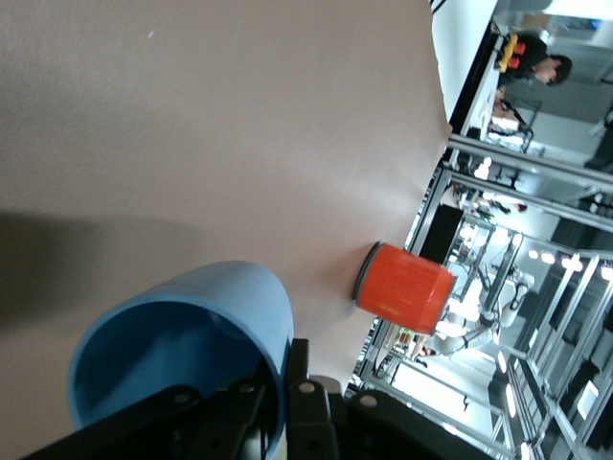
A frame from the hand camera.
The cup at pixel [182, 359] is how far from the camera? The cup at pixel [182, 359] sits about 18.5 cm away.
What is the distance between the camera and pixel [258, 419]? 10.6 cm, roughly.
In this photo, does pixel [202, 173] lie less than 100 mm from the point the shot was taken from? no
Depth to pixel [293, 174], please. Approximately 42.5 cm.
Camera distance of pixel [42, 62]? That's 17.1 cm.
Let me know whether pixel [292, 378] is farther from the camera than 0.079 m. yes
